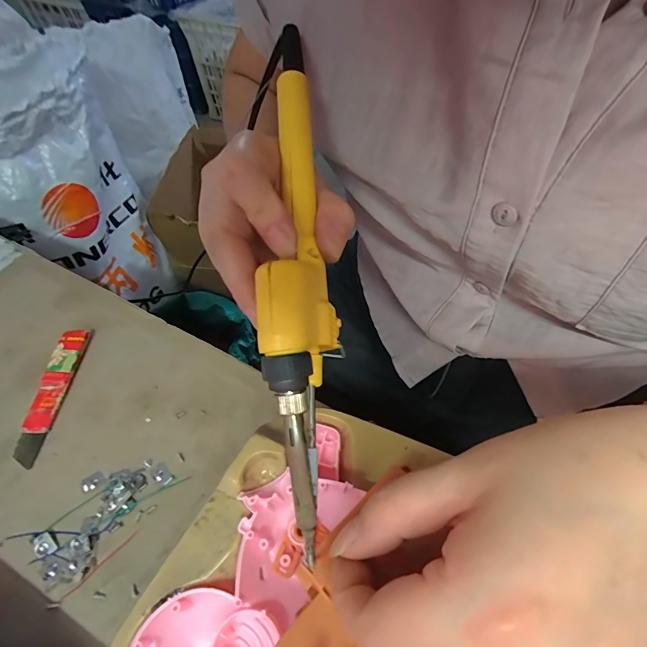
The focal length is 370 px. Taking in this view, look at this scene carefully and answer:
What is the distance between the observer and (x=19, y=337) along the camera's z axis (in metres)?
0.315

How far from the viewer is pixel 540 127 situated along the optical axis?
145 mm

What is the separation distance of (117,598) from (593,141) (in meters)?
0.314

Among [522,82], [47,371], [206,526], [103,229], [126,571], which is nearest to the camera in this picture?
[522,82]

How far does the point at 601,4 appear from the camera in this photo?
0.139 metres

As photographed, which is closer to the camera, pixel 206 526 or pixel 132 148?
pixel 206 526

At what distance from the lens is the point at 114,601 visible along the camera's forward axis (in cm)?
20.6

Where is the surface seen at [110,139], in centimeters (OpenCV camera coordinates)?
(-38.2, -32.9, 67.7)

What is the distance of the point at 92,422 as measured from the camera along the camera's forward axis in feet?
0.879

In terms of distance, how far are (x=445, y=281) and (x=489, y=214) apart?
0.089 metres

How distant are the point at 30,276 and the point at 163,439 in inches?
8.98

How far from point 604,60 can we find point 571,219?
2.20 inches

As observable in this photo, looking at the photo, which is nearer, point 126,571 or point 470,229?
point 470,229

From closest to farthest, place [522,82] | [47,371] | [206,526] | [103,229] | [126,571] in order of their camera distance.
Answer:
[522,82], [206,526], [126,571], [47,371], [103,229]

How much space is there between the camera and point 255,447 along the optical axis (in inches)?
7.54

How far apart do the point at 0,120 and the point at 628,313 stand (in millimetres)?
682

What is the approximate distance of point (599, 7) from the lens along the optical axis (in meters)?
0.139

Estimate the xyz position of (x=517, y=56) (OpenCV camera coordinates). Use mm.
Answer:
(76, -104, 147)

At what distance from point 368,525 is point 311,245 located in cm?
11.3

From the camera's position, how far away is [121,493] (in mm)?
236

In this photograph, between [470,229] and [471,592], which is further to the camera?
[470,229]

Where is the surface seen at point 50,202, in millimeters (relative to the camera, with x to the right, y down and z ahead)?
(-414, -183, 570)

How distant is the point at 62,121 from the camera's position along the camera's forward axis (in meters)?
0.542
